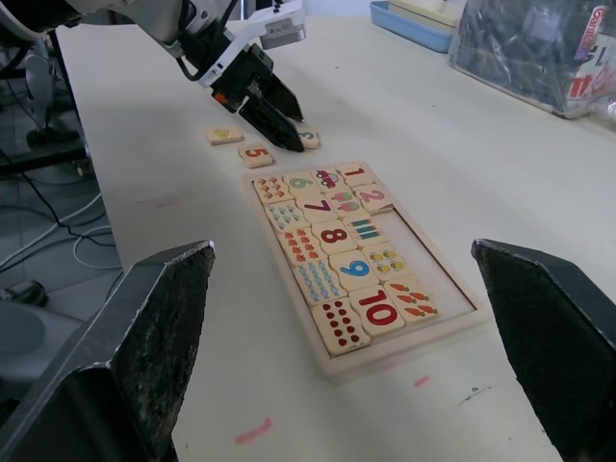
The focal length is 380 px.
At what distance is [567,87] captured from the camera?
1.635 feet

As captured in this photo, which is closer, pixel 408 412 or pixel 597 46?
pixel 408 412

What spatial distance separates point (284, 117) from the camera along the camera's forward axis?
0.381m

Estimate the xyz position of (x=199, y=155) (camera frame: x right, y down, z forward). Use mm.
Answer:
(-108, -71, 371)

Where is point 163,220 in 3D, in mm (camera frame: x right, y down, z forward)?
(-116, -5, 298)

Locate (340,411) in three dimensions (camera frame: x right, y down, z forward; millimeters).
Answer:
(17, 100, 201)

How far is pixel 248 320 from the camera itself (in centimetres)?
23.8

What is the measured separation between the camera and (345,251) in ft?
0.934

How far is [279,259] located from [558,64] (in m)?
0.488

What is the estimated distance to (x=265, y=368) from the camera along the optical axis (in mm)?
215

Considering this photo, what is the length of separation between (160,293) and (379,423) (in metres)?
0.171

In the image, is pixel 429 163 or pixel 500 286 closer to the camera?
pixel 500 286

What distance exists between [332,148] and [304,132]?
0.128 feet

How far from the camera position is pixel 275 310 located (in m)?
0.245

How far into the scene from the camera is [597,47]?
465mm

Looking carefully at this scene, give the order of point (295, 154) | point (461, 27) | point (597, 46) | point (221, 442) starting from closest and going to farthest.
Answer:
point (221, 442) → point (295, 154) → point (597, 46) → point (461, 27)

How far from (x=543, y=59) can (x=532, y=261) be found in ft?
1.875

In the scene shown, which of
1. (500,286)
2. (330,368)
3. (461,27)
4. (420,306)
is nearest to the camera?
(500,286)

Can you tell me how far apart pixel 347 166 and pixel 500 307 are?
292 mm

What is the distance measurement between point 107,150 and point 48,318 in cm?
18.6

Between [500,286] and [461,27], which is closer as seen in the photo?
[500,286]

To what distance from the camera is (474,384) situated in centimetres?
21.9

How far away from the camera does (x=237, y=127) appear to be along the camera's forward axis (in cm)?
41.6
